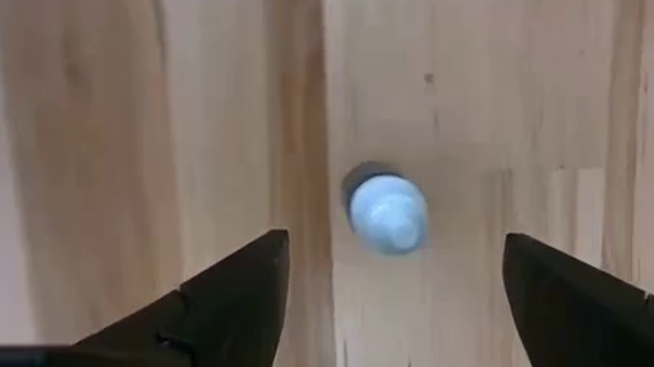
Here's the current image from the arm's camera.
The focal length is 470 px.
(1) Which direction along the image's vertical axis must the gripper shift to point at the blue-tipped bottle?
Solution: up
